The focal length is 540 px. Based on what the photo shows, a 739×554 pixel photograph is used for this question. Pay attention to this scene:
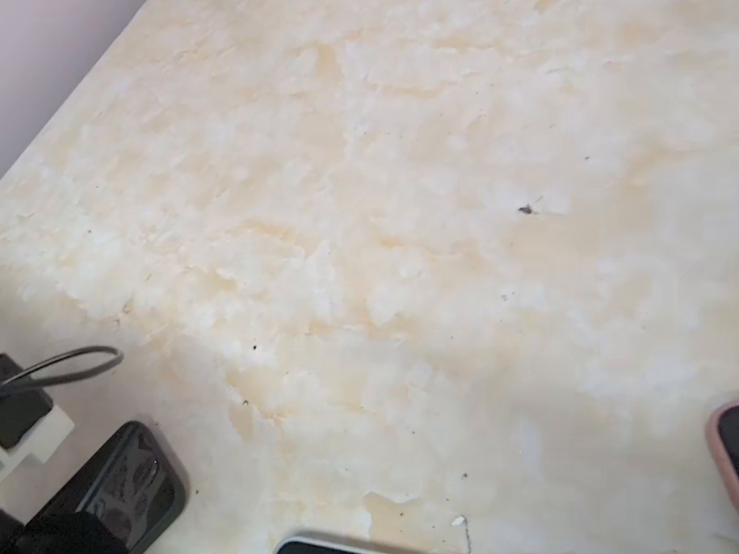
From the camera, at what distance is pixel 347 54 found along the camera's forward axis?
0.488 meters

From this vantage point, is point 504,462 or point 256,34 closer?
point 504,462

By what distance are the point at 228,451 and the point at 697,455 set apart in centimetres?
24.0

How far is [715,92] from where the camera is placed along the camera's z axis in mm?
364

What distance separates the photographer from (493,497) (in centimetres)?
27.0

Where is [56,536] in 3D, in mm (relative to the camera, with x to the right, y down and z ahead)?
(-191, 148, 295)

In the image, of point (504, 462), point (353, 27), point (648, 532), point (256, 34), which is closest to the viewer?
point (648, 532)

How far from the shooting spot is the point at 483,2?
1.549 feet

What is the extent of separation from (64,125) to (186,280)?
308 millimetres

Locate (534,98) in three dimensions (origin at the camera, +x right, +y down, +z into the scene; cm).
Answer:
(10.8, -11.2, 40.2)

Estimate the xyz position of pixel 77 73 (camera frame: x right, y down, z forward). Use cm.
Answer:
(-37.9, -24.4, 67.7)

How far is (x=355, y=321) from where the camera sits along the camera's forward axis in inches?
13.52

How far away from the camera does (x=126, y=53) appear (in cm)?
61.6

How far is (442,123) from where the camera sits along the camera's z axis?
41.3 cm

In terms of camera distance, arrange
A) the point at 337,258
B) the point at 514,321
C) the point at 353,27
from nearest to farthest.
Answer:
the point at 514,321 → the point at 337,258 → the point at 353,27

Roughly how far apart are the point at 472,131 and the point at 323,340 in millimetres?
174

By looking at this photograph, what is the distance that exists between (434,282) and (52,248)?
35.7 cm

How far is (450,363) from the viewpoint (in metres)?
0.313

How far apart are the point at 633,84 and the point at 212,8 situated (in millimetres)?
438

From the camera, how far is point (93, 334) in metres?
0.399

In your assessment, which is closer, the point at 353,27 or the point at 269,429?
the point at 269,429

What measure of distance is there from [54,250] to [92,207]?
0.051m

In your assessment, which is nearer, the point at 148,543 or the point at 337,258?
the point at 148,543
